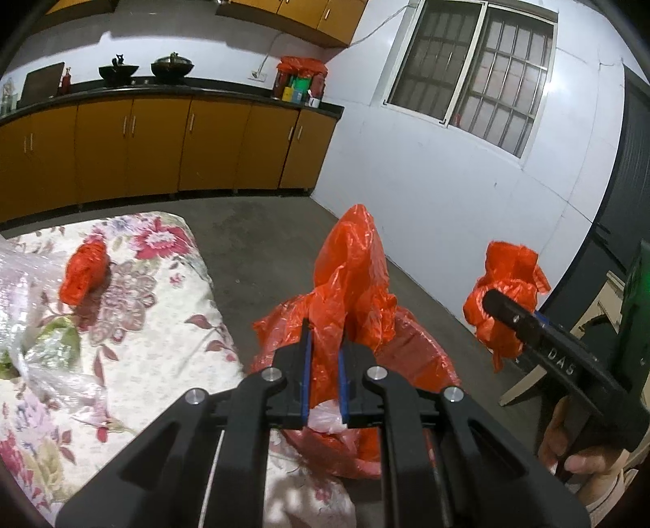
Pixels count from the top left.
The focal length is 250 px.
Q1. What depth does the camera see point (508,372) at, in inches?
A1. 41.7 in

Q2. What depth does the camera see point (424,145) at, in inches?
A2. 52.8 in

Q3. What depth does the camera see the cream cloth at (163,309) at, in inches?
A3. 10.0 in

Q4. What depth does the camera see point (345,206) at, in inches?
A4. 76.0 in

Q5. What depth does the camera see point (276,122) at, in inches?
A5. 60.8 in

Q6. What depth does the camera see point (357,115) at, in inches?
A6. 65.9 in

